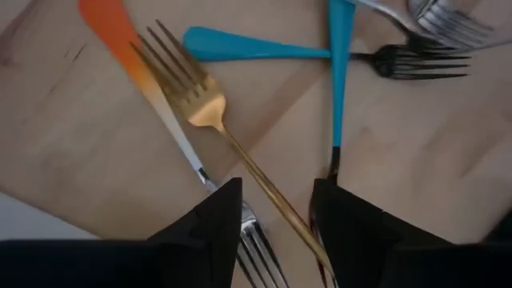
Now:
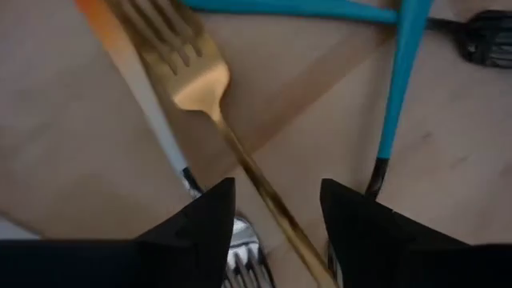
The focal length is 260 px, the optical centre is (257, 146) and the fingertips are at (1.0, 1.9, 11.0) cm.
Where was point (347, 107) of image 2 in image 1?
[307, 115]
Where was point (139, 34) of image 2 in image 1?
[164, 79]
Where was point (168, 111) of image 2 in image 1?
[186, 129]
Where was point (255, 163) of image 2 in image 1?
[251, 159]
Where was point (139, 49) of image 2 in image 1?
[164, 89]
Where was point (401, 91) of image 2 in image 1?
[340, 100]
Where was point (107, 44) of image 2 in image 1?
[142, 87]
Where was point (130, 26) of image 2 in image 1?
[158, 74]
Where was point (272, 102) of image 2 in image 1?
[256, 116]
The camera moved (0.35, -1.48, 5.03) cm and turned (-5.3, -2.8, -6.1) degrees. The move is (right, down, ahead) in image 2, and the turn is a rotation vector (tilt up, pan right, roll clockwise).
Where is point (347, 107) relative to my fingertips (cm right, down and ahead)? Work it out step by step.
Same point in image 1: (307, 115)
Lens distortion: small
Without the rotation = (307, 115) rotated by (5.3, 2.8, 6.1) degrees = (326, 96)
Parallax in x = 326 - 347 = -21 px
Pixels from centre = 326 - 257 = 69 px
Depth = (focal length · move right - pixels from centre · move ahead) / parallax = (260 · 0.35 - 69 · 5.03) / (-21) = (91 - 347.07) / (-21) = -256.07 / (-21) = 12.2 cm
Right of the camera = (x - centre x) · depth / focal length = (347 - 257) · 12.2 / 260 = 4.2 cm
Down from the camera = (y - centre y) · depth / focal length = (107 - 146) · 12.2 / 260 = -1.8 cm
From the fingertips = (right, down, depth) - fingertips = (4.2, -1.8, 12.2) - (1.0, 1.9, 11.0) = (3.2, -3.7, 1.2) cm
Would closing now pinch that exact spot? no
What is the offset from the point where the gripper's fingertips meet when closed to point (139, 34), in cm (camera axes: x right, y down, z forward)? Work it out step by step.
Same point in image 1: (164, 79)
Lens distortion: small
Without the rotation = (164, 79) rotated by (5.3, 2.8, 6.1) degrees = (184, 45)
Parallax in x = 184 - 139 = 45 px
Pixels from centre = 184 - 257 = -73 px
Depth = (focal length · move right - pixels from centre · move ahead) / parallax = (260 · 0.35 - (-73) · 5.03) / 45 = (91 - (-367.19)) / 45 = 458.19 / 45 = 10.2 cm
Right of the camera = (x - centre x) · depth / focal length = (139 - 257) · 10.2 / 260 = -4.6 cm
Down from the camera = (y - centre y) · depth / focal length = (34 - 146) · 10.2 / 260 = -4.4 cm
From the fingertips = (right, down, depth) - fingertips = (-4.6, -4.4, 10.2) - (1.0, 1.9, 11.0) = (-5.6, -6.3, -0.8) cm
Would closing now pinch that exact spot? no
